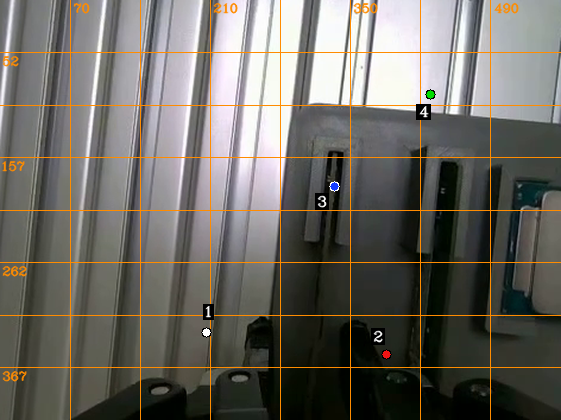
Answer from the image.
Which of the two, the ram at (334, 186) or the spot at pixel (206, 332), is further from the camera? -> The spot at pixel (206, 332).
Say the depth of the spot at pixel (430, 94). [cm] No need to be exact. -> 18cm.
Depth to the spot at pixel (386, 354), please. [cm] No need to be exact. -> 17cm.
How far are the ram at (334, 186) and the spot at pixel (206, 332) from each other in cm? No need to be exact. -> 8cm.
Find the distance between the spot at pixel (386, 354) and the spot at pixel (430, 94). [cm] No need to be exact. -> 10cm.
